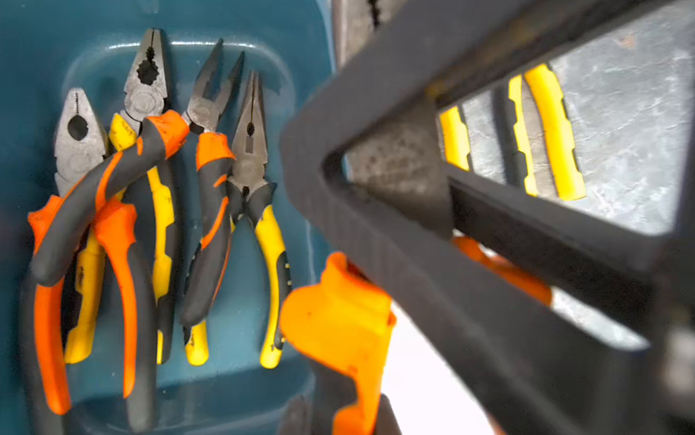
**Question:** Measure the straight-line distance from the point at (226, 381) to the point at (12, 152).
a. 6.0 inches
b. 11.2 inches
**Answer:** a. 6.0 inches

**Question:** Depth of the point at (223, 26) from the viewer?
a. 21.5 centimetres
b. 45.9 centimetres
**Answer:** a. 21.5 centimetres

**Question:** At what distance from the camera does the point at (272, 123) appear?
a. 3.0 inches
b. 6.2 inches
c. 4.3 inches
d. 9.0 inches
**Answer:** d. 9.0 inches

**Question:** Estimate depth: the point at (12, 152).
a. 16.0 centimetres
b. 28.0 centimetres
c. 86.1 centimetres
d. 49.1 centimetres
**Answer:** a. 16.0 centimetres

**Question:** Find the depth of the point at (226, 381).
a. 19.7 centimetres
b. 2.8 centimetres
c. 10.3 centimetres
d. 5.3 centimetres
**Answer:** a. 19.7 centimetres

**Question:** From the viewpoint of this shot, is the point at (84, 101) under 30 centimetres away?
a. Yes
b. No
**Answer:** a. Yes

